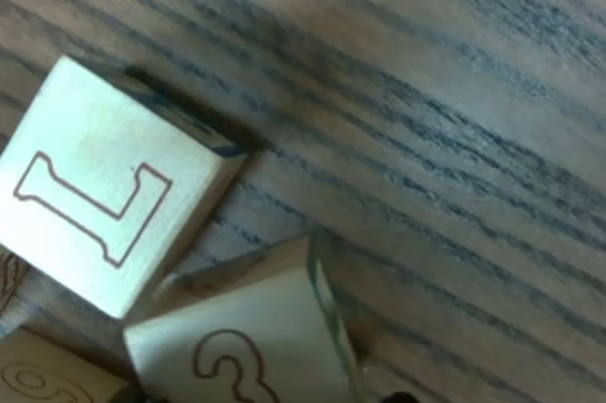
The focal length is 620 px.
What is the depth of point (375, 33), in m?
0.116
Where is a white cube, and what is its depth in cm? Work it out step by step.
Location: (239, 349)
Opposite edges: (154, 397), (345, 335)
Span in the image = sqrt((345 - 154)^2 + (397 - 335)^2) = 201 px
True span ≈ 3.0 cm
Depth = focal length * true span / span in the image = 620 * 3.0 / 201 = 9.3 cm
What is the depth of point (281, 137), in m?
0.119
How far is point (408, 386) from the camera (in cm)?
12.3
